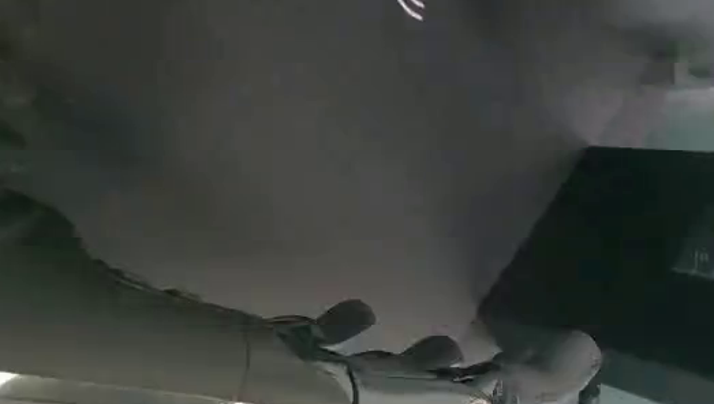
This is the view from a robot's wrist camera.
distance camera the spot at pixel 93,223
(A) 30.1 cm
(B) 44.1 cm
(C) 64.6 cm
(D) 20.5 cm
D
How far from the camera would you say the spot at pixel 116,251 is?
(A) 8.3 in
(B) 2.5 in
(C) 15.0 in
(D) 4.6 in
A
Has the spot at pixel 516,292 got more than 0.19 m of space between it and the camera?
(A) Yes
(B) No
A
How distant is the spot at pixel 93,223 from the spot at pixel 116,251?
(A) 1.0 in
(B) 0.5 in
B
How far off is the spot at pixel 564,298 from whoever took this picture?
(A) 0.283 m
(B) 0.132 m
A
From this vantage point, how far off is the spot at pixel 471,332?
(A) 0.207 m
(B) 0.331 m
B
